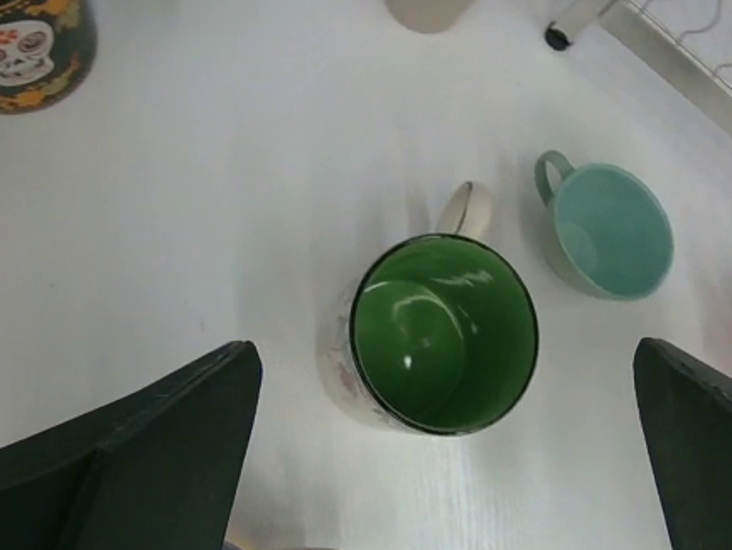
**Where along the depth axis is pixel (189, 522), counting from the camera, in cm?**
Relative to the camera, pixel (189, 522) sits at a depth of 11.6 cm.

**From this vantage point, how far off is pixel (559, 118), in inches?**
The z-distance from the camera to pixel (559, 118) is 19.5 in.

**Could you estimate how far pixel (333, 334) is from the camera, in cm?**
From where the picture was taken, pixel (333, 334) is about 36.3 cm away.

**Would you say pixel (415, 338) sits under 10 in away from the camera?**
No

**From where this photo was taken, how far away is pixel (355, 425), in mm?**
In this image, the depth of pixel (355, 425) is roughly 419 mm.

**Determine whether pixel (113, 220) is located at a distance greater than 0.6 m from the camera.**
No

